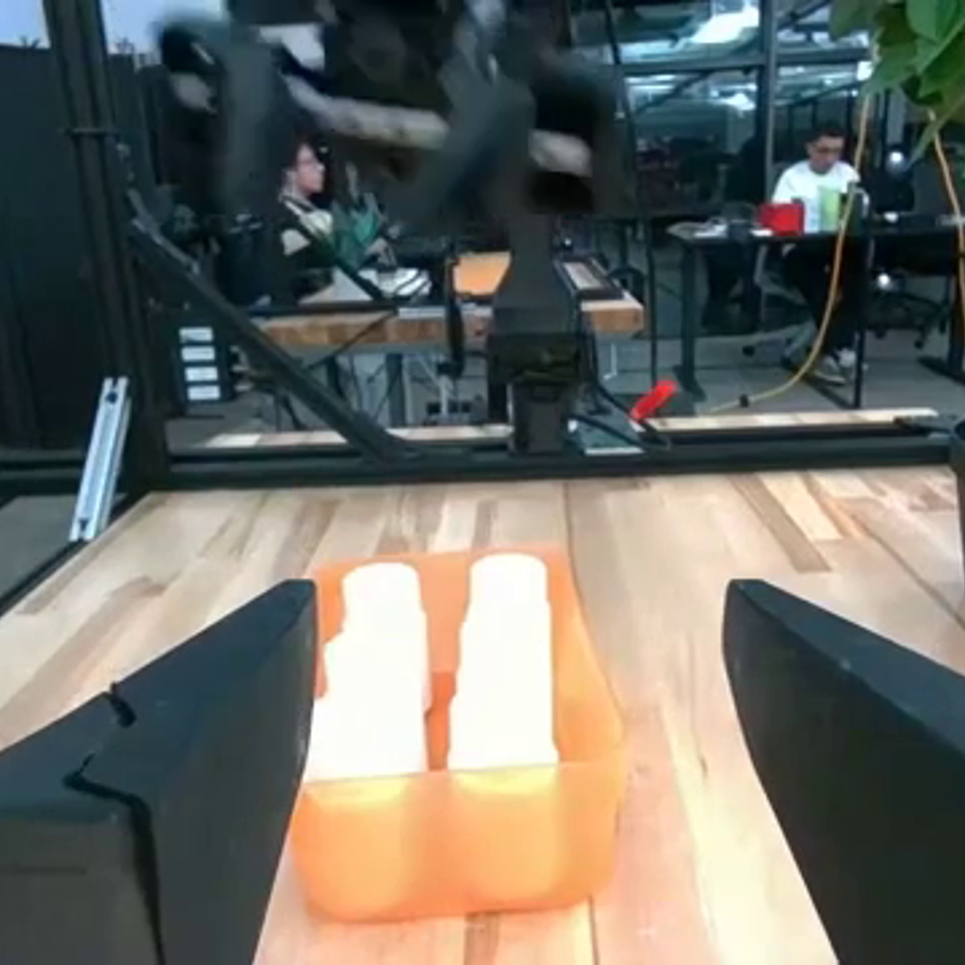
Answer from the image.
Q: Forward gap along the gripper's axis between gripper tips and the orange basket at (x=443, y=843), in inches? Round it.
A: approx. 5 in
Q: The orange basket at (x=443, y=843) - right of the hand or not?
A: no
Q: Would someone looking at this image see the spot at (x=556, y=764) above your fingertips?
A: no
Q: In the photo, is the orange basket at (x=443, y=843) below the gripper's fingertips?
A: yes
